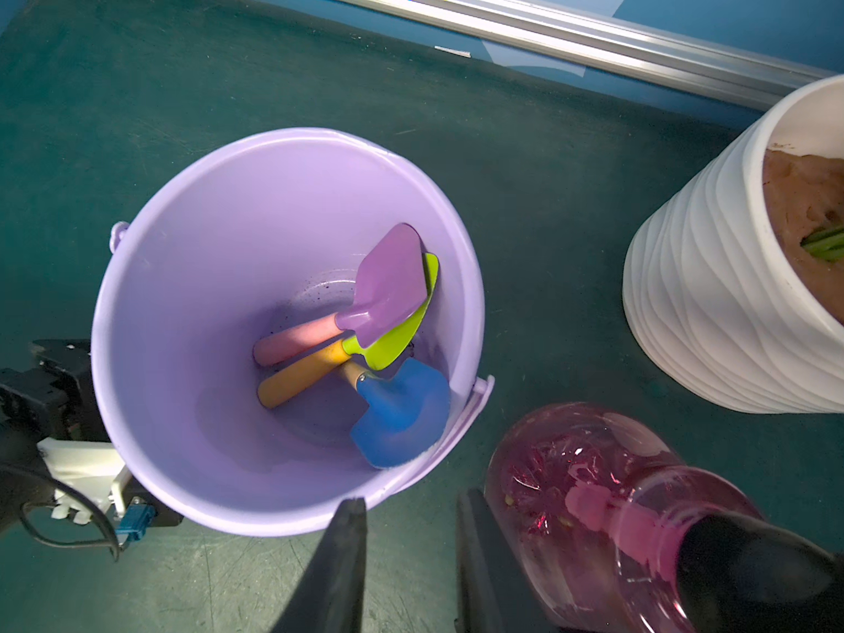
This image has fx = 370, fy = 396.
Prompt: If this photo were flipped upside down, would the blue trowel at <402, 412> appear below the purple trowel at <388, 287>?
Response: No

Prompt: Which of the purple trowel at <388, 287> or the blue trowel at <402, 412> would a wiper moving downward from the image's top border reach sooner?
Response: The purple trowel

